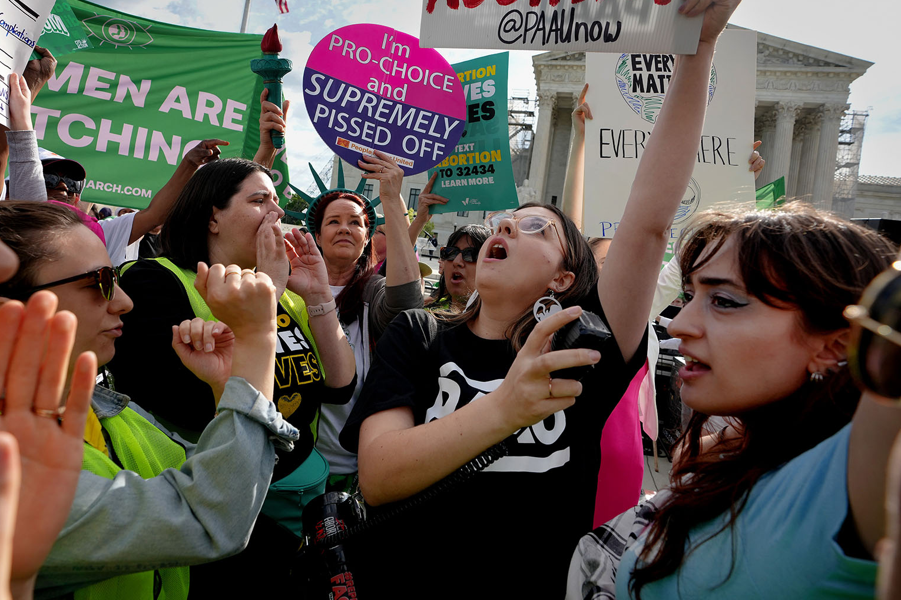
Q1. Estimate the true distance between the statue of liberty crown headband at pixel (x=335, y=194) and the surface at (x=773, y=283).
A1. 112 cm

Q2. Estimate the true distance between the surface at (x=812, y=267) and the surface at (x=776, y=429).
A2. 22 cm

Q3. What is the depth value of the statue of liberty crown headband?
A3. 180 cm

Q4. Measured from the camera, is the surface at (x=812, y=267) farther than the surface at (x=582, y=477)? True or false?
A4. false

